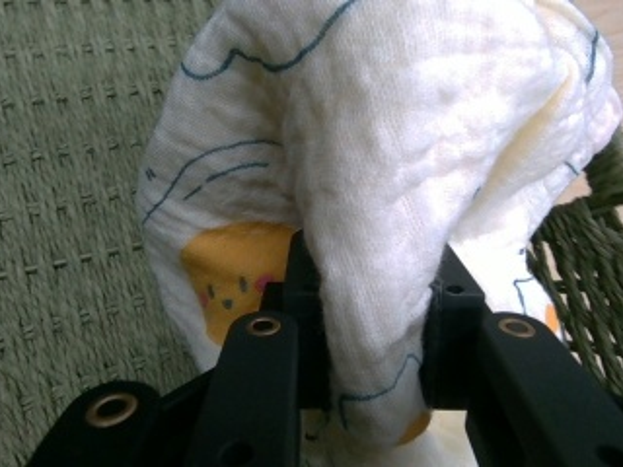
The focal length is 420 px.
Q1. How much distance separates the camera from the surface at x=185, y=74? Roughly is fine. Say it as you would aloud.
A1. nine centimetres

Q2. camera to the surface at x=489, y=90 distance pls
Roughly is fine. Say it as you would aloud.
A2. seven centimetres

Q3. I'm trying to figure out if the surface at x=620, y=294 or the surface at x=452, y=152 is closer to the camera. Which?
A3. the surface at x=452, y=152

Q4. Depth check: is the surface at x=331, y=201 in front of the surface at x=84, y=329 from the camera's point of view? (yes/no)
A4. yes

Q5. Let me check the distance from the surface at x=84, y=329 to the surface at x=185, y=74. Roughly is fine. Say it as you would aloud.
A5. fourteen centimetres

Q6. Please tell me the depth of the surface at x=450, y=96 as seen from the camera. Roughly is fine. Say it as you would aloud.
A6. seven centimetres

